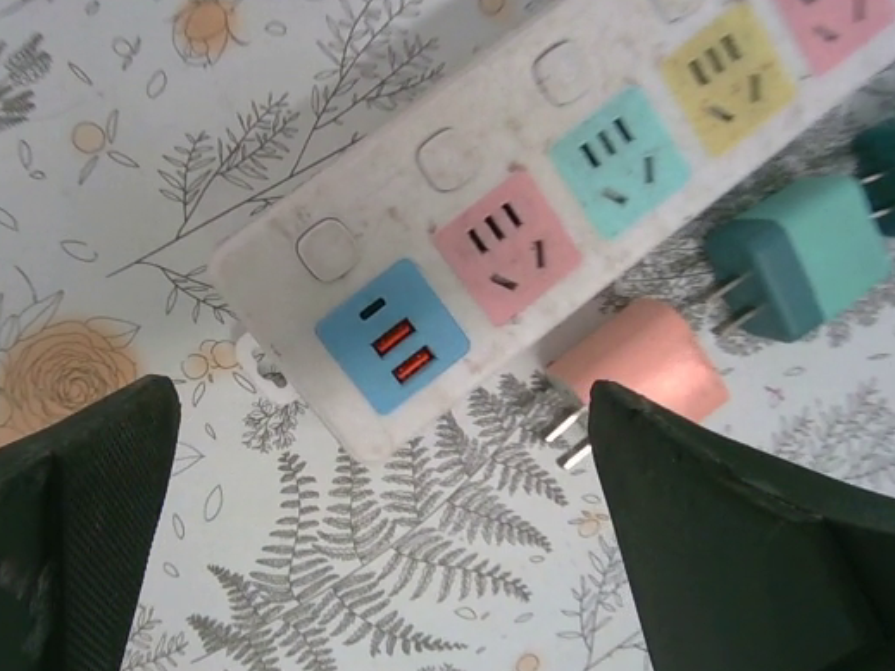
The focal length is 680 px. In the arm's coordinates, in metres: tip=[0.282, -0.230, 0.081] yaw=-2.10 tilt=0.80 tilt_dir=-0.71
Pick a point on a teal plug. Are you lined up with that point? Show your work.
Teal plug: at (801, 254)
Going straight down, the gripper lands at: (354, 359)
Error right in the image ≈ 0.145 m
Error up in the image ≈ 0.029 m
Image right, in the arm's axes = (cos(yaw), sin(yaw)) = (cos(-2.10), sin(-2.10)) = (-0.505, -0.863)
Image up, in the arm's axes = (-sin(yaw), cos(yaw)) = (0.863, -0.505)
Move = error right × image right + error up × image up = 0.145 × (-0.505, -0.863) + 0.029 × (0.863, -0.505) = (-0.048, -0.140) m
New position = tip + move = (0.282, -0.230) + (-0.048, -0.140) = (0.234, -0.370) m
Distance to move = √((-0.048)² + (-0.140)²) = 0.148 m
Lined up (within 0.02 m)? 0.148 ≥ 0.02, so no
